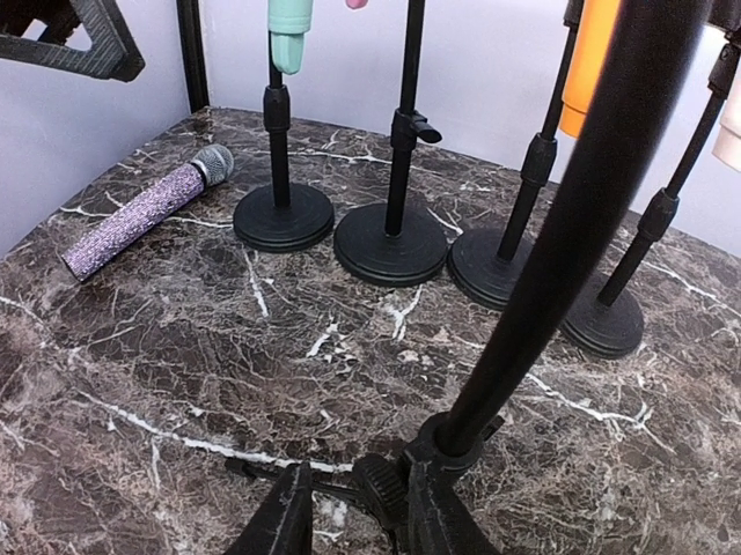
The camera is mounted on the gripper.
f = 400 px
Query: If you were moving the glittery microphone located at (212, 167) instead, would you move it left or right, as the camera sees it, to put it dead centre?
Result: right
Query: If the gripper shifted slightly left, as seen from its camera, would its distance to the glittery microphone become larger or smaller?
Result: smaller
